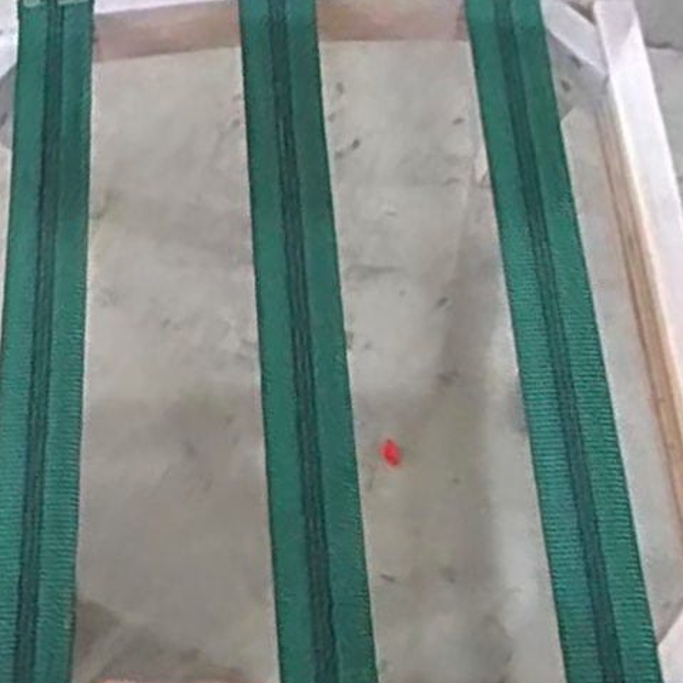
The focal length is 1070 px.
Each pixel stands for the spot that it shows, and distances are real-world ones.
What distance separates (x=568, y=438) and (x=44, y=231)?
0.999ft

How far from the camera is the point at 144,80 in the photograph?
1.09 metres

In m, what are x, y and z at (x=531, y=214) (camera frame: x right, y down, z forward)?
(0.104, -0.070, 0.588)

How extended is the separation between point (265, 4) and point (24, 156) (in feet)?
0.56

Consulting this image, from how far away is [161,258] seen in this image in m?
1.03

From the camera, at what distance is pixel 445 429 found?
3.288 ft

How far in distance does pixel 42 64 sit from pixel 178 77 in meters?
0.48

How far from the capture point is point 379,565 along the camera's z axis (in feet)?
3.08

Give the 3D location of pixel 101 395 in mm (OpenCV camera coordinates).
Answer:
(-227, 50, 1000)

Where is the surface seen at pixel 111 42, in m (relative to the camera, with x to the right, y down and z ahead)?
(-0.148, -0.193, 0.668)

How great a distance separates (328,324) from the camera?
0.57 metres

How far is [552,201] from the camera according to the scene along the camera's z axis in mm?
595

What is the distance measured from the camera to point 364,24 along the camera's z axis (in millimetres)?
691

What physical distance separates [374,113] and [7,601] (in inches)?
27.30

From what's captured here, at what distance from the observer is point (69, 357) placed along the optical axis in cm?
57.0

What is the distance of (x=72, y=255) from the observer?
585mm
